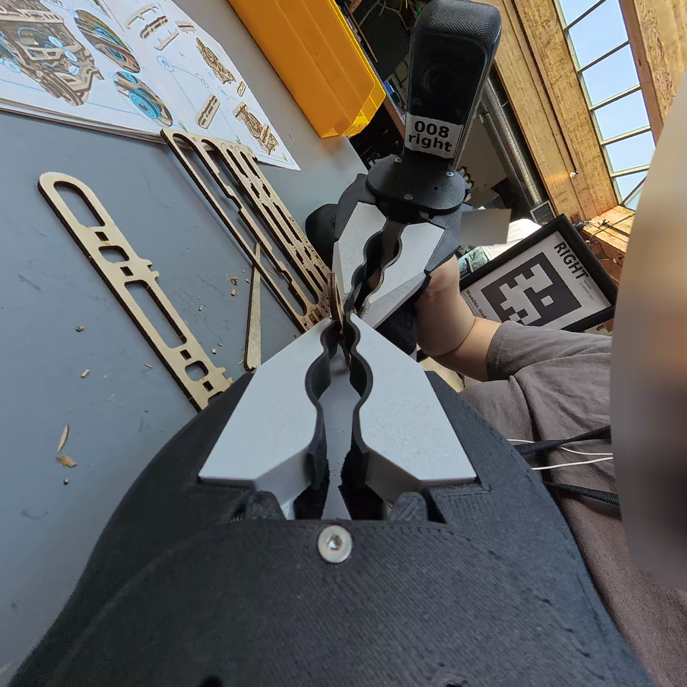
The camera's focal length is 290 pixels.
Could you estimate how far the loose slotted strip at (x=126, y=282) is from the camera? Somewhere near 4.6 in.
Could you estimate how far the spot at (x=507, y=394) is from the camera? Somewhere near 13.4 in.
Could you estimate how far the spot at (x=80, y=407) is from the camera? Somewhere near 3.6 in.
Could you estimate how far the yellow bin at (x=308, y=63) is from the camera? Somewhere near 15.3 in.
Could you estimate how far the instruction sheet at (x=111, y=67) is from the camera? Somewhere near 6.1 in.
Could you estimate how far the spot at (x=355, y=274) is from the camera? Somewhere near 7.1 in.
